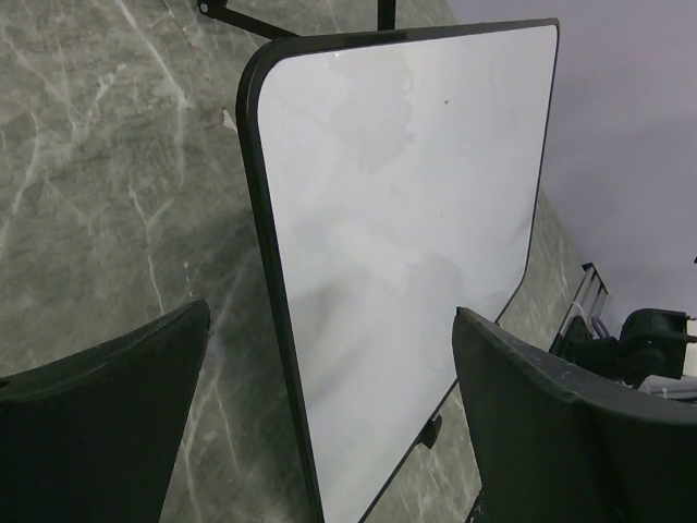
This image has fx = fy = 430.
- sensor-to-point 694,325 distance: 0.53 meters.
- point 170,439 range from camera: 0.12 meters.
- Euclidean point 354,251–point 170,439: 0.12 meters.
- point 354,251 z distance from camera: 0.21 meters.
- point 212,457 camera range: 0.27 meters.
- more distant: point 384,209 or point 180,296: Point 180,296.
- line length point 384,209 to point 694,325: 0.52 meters.
- depth of point 567,178: 0.80 meters.
